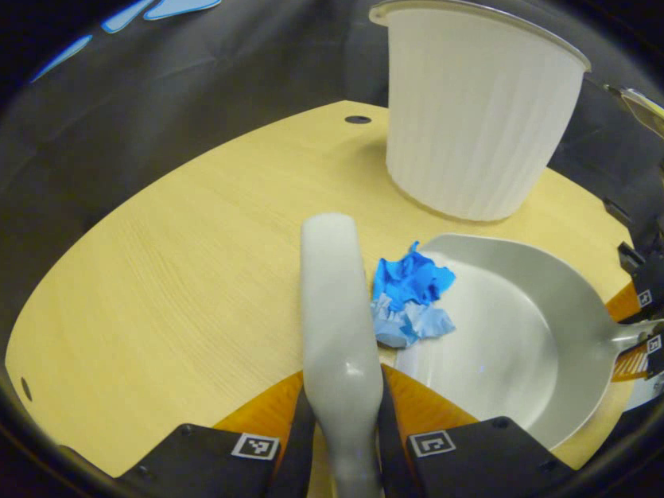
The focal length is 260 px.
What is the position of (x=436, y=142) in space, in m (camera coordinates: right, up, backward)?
(0.097, 0.116, -0.211)

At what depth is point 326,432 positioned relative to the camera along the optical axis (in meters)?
0.097

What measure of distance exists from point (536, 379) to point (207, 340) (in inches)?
10.98

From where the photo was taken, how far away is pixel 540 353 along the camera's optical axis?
15.1 centimetres

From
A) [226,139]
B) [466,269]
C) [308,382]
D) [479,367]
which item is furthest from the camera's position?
[226,139]

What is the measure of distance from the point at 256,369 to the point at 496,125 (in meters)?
0.293

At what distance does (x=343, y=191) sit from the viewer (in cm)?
30.4

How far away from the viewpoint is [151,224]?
279 millimetres

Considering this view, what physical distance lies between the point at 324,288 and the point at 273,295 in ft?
0.301

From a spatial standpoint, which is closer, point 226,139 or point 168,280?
point 168,280

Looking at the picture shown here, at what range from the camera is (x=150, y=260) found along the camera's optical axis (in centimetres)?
23.7

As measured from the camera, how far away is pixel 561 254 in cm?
22.7

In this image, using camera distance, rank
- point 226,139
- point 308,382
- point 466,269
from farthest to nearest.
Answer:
point 226,139
point 466,269
point 308,382

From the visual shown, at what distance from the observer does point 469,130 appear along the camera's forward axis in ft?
0.587

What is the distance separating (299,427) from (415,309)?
0.134 m

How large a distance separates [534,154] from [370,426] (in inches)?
10.90

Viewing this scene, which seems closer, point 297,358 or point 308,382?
point 308,382

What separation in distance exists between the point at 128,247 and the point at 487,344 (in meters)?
0.409

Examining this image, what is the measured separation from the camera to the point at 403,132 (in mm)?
235

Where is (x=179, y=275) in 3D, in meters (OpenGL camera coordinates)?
(-0.153, -0.029, -0.224)

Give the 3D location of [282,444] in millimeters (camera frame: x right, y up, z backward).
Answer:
(-20, -83, -68)

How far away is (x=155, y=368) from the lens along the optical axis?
0.511 feet

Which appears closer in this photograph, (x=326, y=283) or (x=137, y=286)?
(x=326, y=283)
